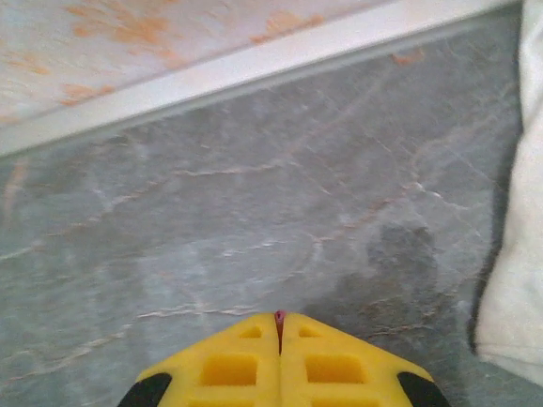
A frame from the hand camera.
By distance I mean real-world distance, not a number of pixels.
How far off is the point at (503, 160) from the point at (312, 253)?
It comes to 9.2 centimetres.
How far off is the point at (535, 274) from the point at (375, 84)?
It comes to 10.4 centimetres.
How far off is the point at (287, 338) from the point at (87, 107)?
It comes to 21.4 centimetres.
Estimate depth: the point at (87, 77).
Maybe 22.8 centimetres.
